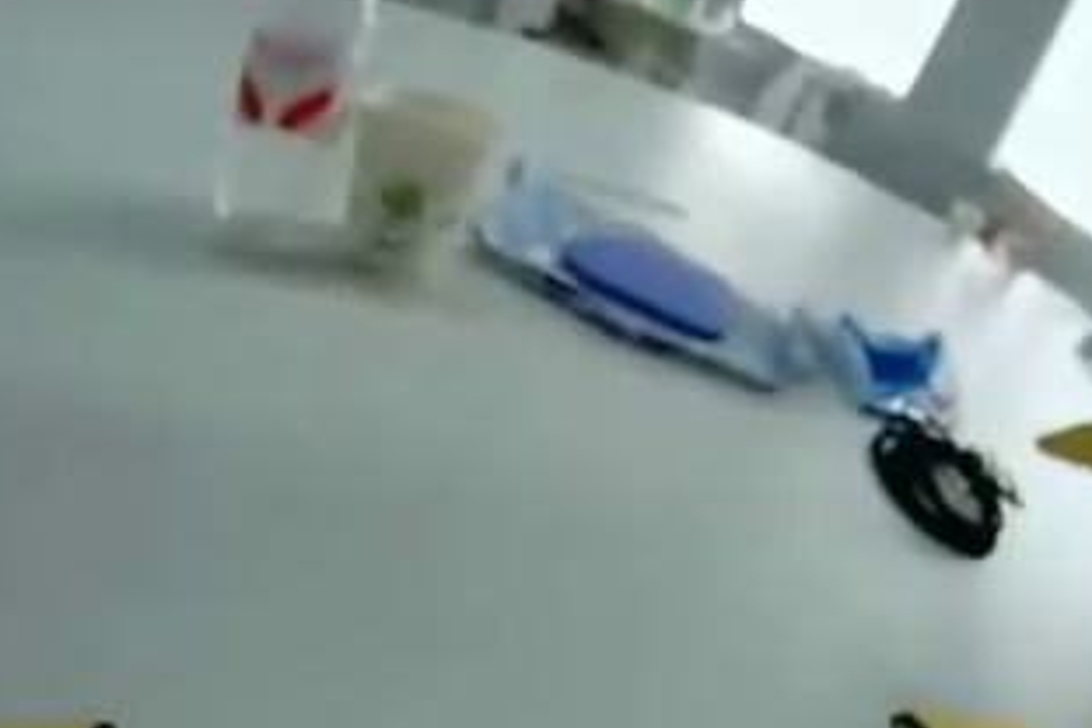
From this photo, how wide is the paper cup near (x=421, y=145) (m)?
Answer:
0.058
So how far is the blue disc near (x=624, y=267) from the paper cup near (x=421, y=145) (m)?
Answer:
0.167
How far does the blue disc near (x=624, y=267) lie from the point of view of this shot (m)?
Answer:
0.436
Estimate the distance between the camera and the paper cup near (x=421, y=145). (Unit: m)
Answer:
0.317
